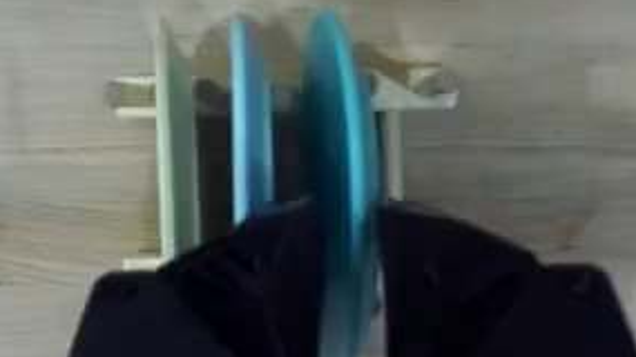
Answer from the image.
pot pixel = not in the image
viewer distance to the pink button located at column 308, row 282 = not in view
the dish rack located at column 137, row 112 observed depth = 0.302 m
